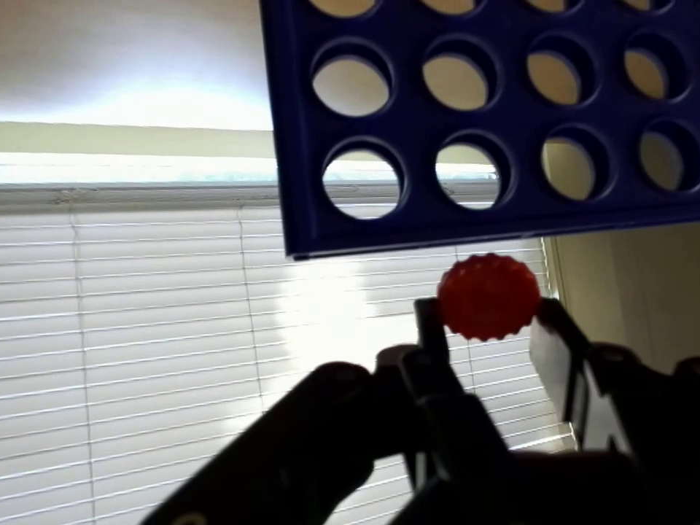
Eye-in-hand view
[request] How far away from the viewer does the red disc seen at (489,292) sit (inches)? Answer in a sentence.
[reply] Along the camera's viewing axis, the red disc seen at (489,292) is 6.1 in out.
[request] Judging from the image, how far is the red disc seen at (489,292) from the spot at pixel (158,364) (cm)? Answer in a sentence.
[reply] The red disc seen at (489,292) and the spot at pixel (158,364) sit about 61.0 cm from each other.
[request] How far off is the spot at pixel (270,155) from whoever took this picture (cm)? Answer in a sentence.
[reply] In this image, the depth of the spot at pixel (270,155) is roughly 78.5 cm.
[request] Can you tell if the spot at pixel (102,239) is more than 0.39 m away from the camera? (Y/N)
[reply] Y.
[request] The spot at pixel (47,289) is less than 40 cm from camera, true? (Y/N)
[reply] N.
